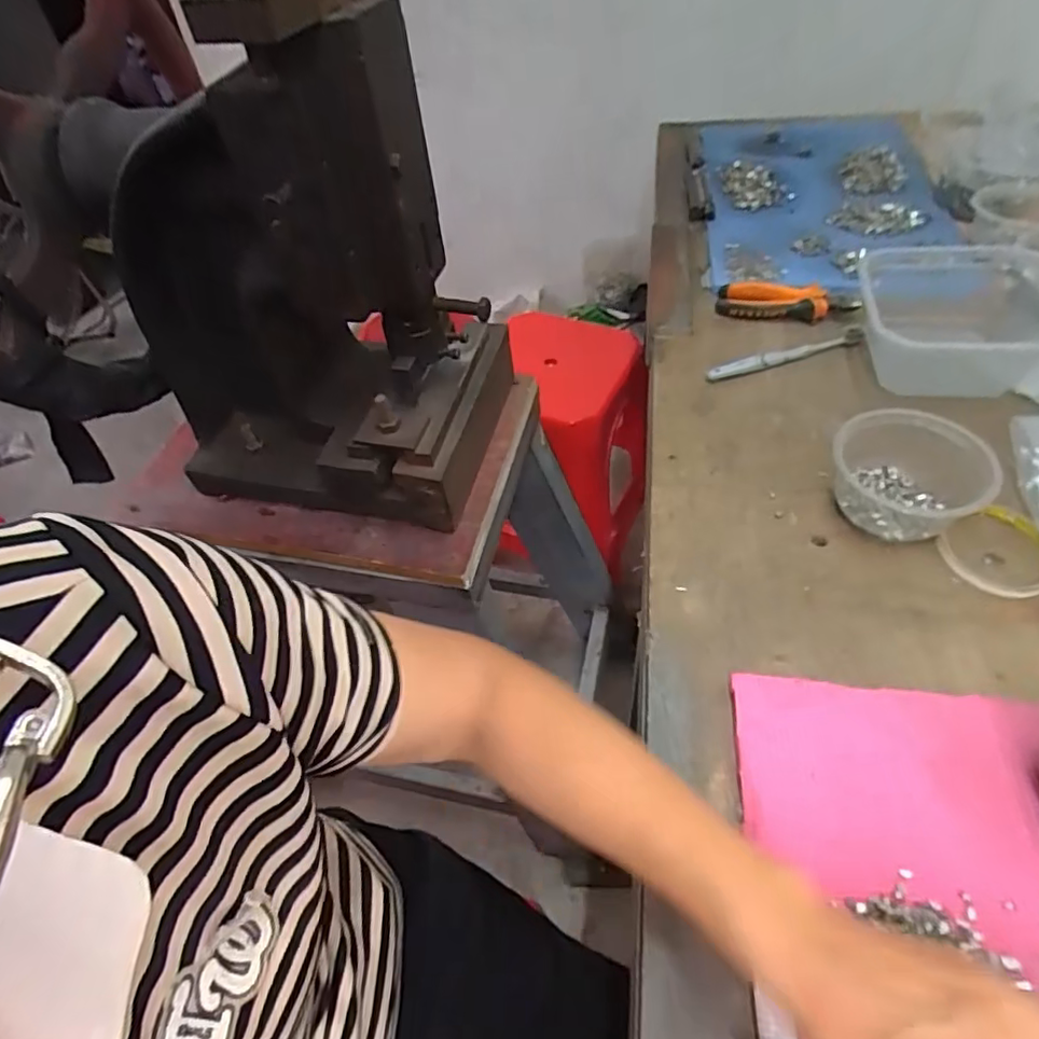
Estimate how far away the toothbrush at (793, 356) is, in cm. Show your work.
Edge pixels: (705, 378), (863, 333)
Physical size parallel to the image plane ≈ 17.5 cm
Size in the image = √((863 - 705)² + (378 - 333)²) = 164 px
Focal length ≈ 620 px
Distance from the camera = focal length · physical size / size in the image = 620 · 17.5 / 164 = 66.2 cm
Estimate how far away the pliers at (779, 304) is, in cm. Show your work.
Edge pixels: (716, 299), (860, 307)
Physical size parallel to the image plane ≈ 16.5 cm
Size in the image = √((860 - 716)² + (307 - 299)²) = 144 px
Distance from the camera = focal length · physical size / size in the image = 620 · 16.5 / 144 = 71.0 cm
